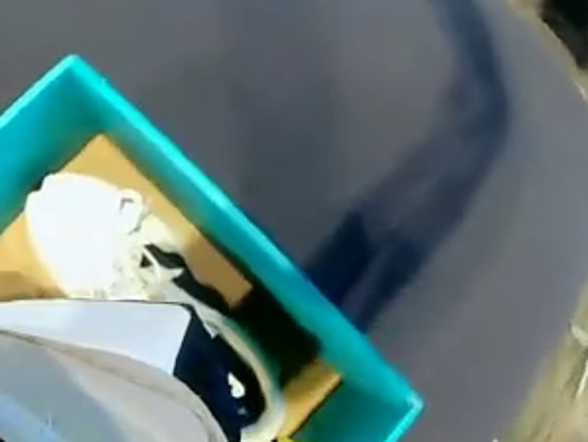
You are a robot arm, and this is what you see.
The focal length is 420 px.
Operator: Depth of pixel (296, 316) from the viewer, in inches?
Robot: 13.9 in
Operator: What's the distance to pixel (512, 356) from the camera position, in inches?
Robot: 18.7 in
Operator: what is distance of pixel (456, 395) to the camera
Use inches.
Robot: 17.5 in
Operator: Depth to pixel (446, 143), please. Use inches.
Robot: 19.5 in
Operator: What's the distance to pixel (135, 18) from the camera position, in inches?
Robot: 16.7 in
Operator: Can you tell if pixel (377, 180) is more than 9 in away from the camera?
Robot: yep
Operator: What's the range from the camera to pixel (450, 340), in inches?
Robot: 17.8 in
